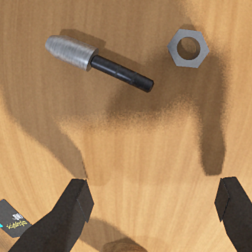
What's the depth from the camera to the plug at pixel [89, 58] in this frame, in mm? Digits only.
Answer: 74
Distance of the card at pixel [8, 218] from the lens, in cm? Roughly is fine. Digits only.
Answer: 16
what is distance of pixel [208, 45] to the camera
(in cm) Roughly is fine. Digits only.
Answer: 7
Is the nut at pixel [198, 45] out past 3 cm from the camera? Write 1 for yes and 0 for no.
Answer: 1
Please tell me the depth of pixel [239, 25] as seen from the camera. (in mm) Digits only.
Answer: 66
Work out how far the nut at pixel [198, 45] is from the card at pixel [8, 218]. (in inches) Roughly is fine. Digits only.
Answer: 10
